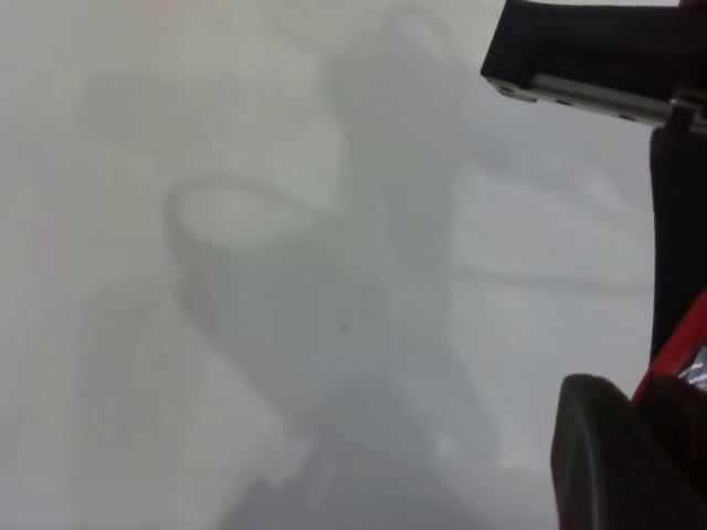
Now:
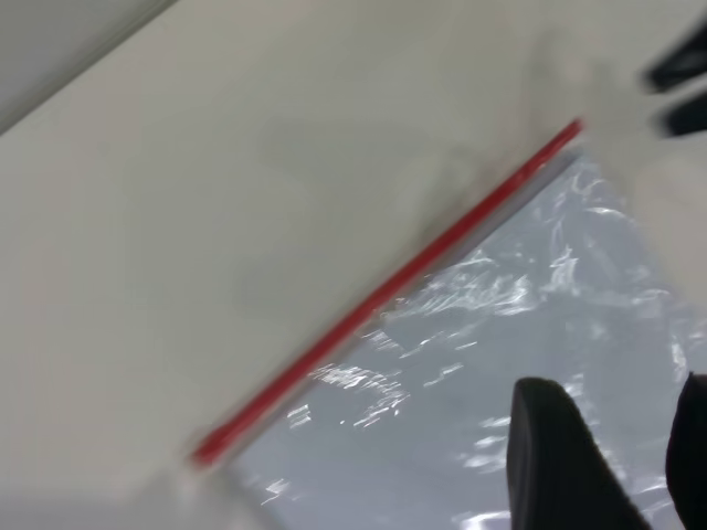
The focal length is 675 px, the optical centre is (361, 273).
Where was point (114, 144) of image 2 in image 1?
out of view
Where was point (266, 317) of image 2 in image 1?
out of view
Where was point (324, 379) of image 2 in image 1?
out of view
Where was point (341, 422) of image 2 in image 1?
out of view
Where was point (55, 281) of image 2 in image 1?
out of view
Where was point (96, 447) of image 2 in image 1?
out of view
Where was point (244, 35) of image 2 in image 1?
out of view
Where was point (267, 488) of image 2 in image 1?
out of view
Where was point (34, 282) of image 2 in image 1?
out of view
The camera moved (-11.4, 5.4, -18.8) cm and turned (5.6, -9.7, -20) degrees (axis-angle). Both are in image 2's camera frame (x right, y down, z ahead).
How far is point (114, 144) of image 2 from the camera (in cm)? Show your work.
In image 1: out of view, so can't triangulate
Depth by eye ≈ 35.4 cm
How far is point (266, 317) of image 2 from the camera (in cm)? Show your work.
In image 1: out of view, so can't triangulate
Depth by eye ≈ 35.6 cm
